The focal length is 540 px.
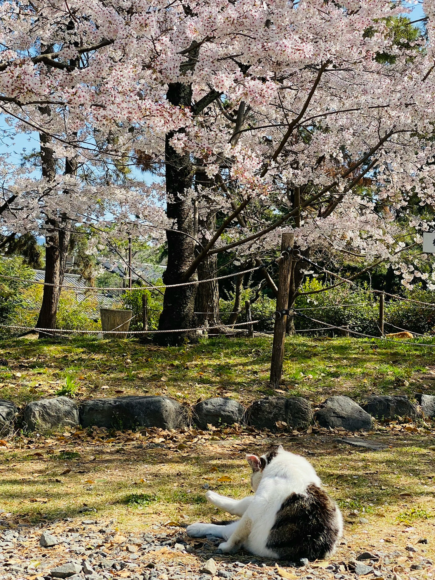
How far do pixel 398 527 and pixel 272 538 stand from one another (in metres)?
1.03

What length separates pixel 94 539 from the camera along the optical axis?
3.23 meters

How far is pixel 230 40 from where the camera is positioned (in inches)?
244

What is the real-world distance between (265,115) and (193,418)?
5.52 meters

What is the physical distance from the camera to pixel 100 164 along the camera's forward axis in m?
9.91

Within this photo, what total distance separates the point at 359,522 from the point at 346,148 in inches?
293

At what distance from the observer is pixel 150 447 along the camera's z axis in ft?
18.2

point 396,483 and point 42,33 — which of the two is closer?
point 396,483

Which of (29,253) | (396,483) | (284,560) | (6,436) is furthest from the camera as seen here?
(29,253)

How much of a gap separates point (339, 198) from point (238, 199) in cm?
206

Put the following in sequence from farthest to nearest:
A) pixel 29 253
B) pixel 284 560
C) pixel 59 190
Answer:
pixel 29 253 > pixel 59 190 > pixel 284 560

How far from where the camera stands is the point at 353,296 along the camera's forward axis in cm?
1510

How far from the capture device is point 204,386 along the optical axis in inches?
273

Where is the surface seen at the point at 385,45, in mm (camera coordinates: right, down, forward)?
(2557, -3731, 8240)

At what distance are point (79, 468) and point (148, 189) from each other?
6.03 meters

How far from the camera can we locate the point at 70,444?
5571 mm

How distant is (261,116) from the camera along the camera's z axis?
9790 millimetres

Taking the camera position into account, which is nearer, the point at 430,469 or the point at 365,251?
the point at 430,469

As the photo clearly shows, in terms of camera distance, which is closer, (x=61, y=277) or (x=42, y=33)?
(x=42, y=33)

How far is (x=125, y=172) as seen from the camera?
12.5 metres

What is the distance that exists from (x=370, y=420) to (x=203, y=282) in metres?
4.13

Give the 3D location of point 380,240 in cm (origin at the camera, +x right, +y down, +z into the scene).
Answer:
(313, -95, 1044)

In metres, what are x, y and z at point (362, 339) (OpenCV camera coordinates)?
(2.85, 0.97, 10.66)
